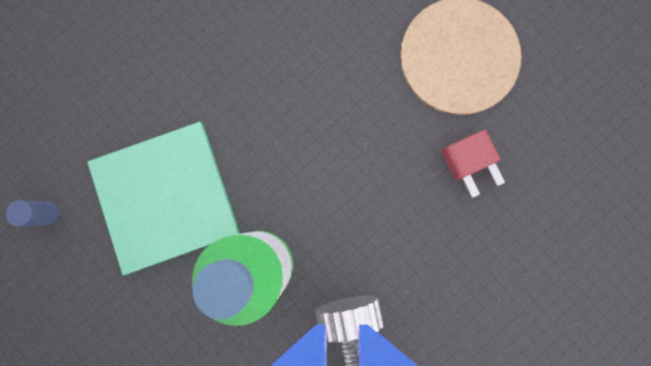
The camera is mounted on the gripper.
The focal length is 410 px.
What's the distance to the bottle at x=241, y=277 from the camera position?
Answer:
219 millimetres.
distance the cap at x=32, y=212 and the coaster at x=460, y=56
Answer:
357 millimetres.
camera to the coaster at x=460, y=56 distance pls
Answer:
344 millimetres.
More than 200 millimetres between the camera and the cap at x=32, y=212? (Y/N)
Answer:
Y.
